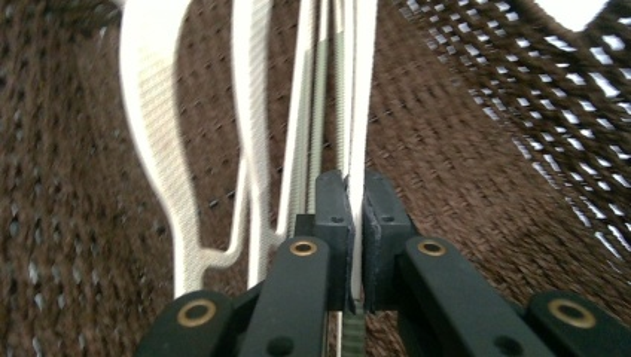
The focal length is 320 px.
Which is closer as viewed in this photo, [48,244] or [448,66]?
[48,244]

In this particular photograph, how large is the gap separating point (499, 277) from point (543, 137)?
3.50 inches

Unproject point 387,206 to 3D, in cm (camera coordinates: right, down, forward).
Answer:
(1.9, 0.7, 8.6)

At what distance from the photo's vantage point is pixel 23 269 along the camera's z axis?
11.7 cm

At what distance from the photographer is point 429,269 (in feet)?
0.214

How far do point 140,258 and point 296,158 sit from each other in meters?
0.114

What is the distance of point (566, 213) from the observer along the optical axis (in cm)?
19.6

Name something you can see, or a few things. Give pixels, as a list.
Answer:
- hanger [360,149]

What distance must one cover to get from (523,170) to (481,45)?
0.085 m

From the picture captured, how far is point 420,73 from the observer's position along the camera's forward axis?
0.771 feet

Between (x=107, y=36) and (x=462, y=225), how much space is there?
0.977 ft

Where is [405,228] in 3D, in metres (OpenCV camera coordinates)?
(0.021, 0.012, 0.078)

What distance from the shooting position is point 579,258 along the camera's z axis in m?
0.187

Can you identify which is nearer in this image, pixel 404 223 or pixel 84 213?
pixel 404 223

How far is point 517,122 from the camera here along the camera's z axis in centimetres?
20.8

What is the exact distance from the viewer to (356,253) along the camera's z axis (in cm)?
8.7

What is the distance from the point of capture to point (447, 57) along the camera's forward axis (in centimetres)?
23.6

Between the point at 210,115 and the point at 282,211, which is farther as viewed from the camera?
the point at 210,115
